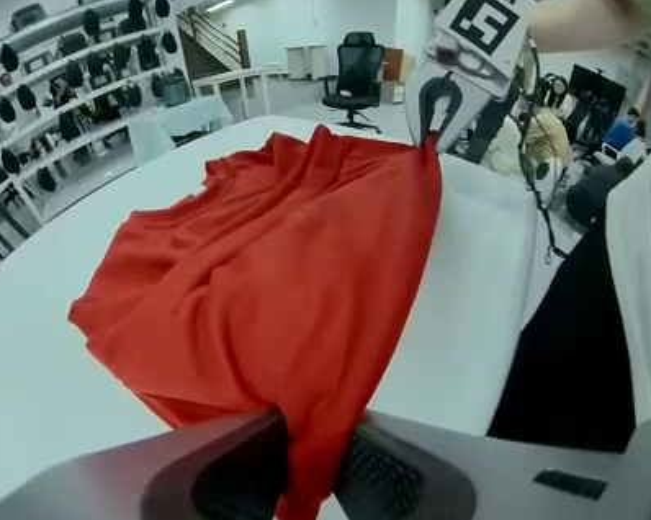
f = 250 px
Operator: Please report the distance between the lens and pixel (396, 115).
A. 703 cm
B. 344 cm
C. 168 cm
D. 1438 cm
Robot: B.
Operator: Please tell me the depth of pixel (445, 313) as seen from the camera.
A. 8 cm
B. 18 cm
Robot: B.
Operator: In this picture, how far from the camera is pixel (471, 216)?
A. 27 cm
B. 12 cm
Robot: A.
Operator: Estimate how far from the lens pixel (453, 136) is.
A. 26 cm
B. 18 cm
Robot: A.
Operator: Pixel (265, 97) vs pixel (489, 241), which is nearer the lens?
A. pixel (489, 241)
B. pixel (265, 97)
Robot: A.
